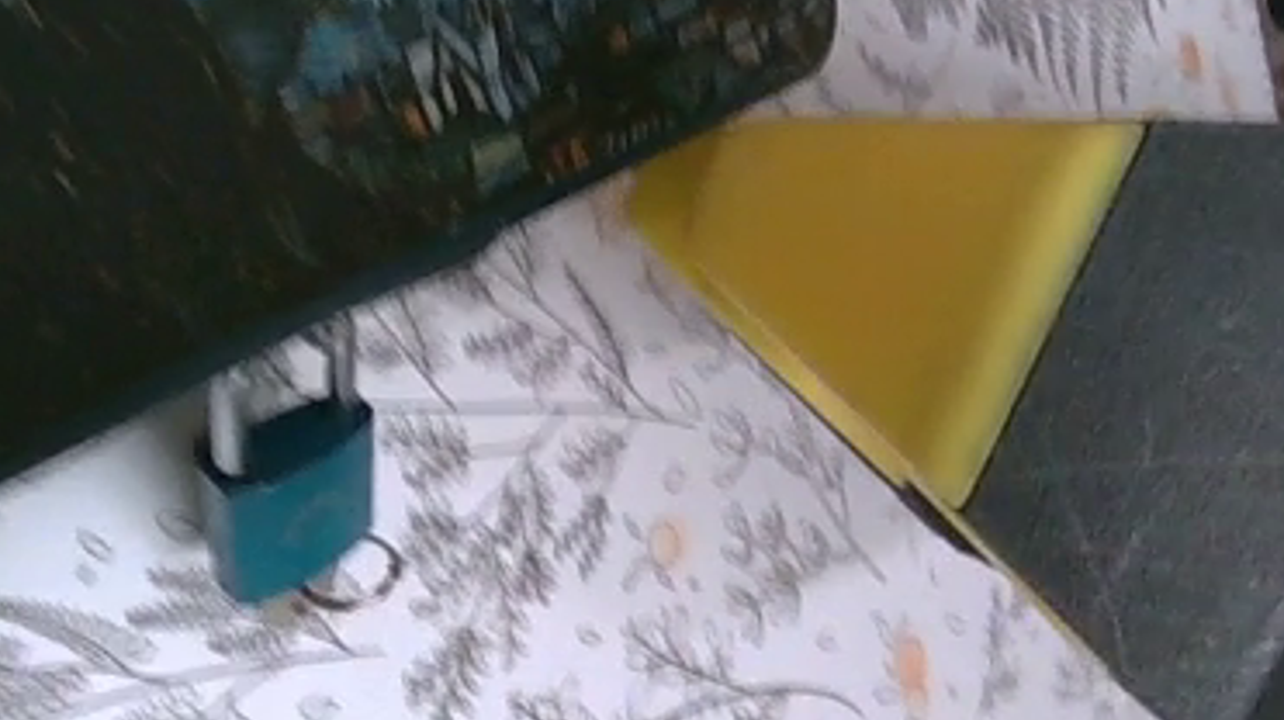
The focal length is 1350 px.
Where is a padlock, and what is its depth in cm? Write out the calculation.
Pixel: (288, 493)
Opposite edges: (198, 480), (374, 443)
Apparent span = √((374 − 198)² + (480 − 443)²) = 180 px
Physical span ≈ 2.5 cm
Distance = focal length × physical span ÷ apparent span = 1350 × 2.5 ÷ 180 = 18.8 cm
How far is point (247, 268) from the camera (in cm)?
12.0
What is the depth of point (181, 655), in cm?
19.4
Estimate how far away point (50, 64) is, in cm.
10.9
